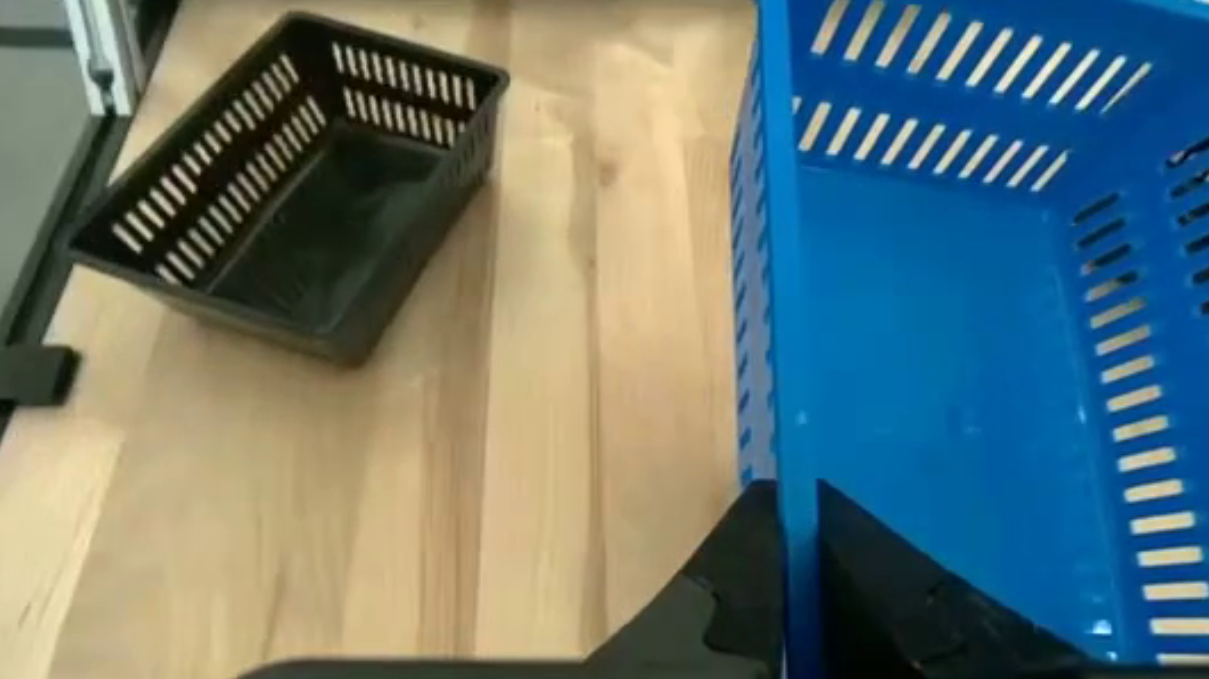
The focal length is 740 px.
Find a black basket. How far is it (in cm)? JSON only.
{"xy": [278, 217], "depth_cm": 34.4}
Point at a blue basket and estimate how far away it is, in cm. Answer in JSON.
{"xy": [1062, 354], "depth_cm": 19.0}
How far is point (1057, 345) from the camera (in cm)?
19.0
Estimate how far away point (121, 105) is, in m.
0.370
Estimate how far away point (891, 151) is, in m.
0.188
